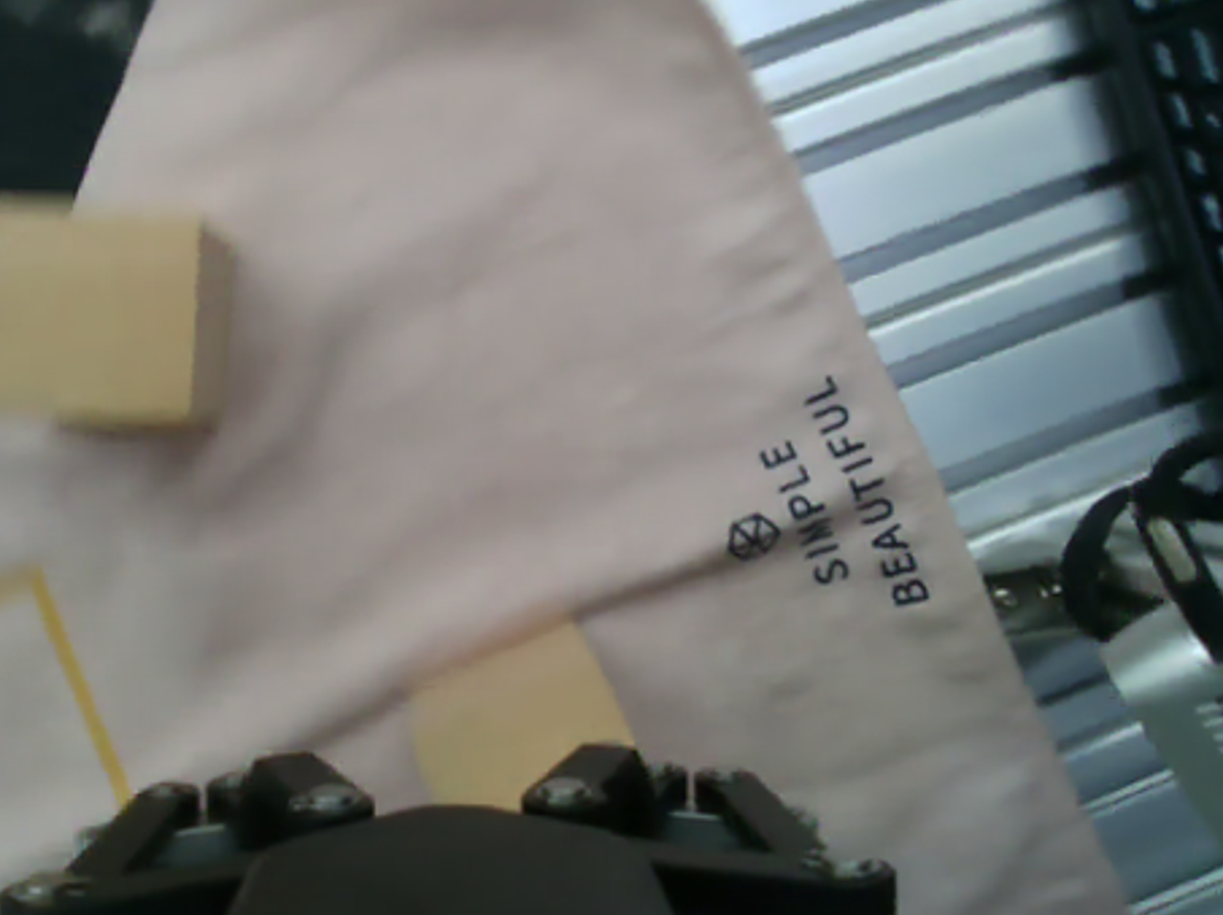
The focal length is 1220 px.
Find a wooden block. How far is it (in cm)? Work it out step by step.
Location: (103, 284)
Edges: (99, 426), (110, 218)
Size in the image = sqrt((110 - 99)^2 + (426 - 218)^2) = 208 px
Actual size: about 6.0 cm
Distance = focal length * actual size / size in the image = 1220 * 6.0 / 208 = 35.2 cm
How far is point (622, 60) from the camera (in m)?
0.411
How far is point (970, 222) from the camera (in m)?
0.422
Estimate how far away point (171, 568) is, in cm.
41.2
